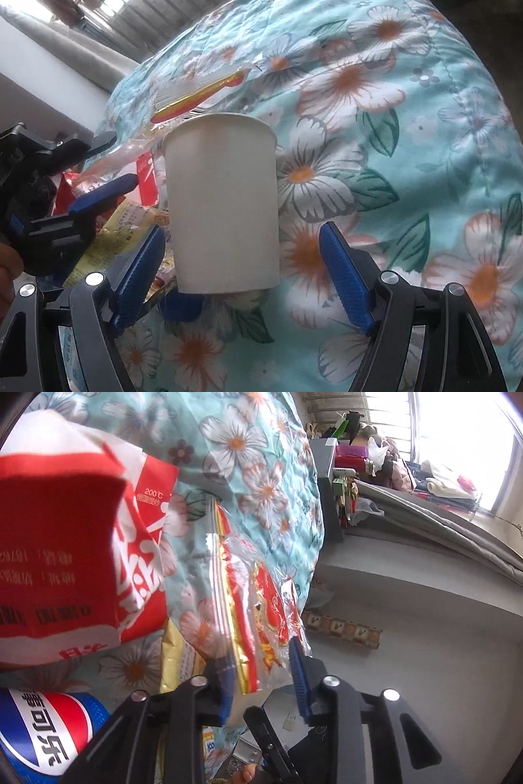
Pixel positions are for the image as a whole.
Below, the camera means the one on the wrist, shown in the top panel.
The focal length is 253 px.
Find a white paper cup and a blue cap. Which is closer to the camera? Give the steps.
White paper cup: pixel (224, 207), depth ~ 11.2 cm
Blue cap: pixel (182, 305), depth ~ 15.2 cm
Compare the depths: 11.2 < 15.2
Answer: white paper cup
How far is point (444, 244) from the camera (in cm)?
8.8
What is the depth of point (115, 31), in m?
2.032
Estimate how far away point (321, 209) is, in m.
0.138
